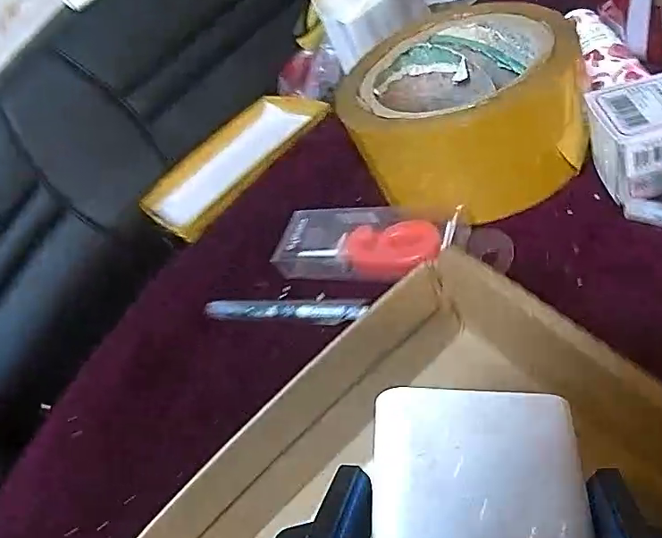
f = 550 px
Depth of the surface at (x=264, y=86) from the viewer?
104.4 centimetres
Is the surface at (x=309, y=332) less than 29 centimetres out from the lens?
Yep
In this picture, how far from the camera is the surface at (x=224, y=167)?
93.1 centimetres
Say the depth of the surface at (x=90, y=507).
23.4 centimetres
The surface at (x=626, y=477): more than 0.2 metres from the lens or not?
Nope
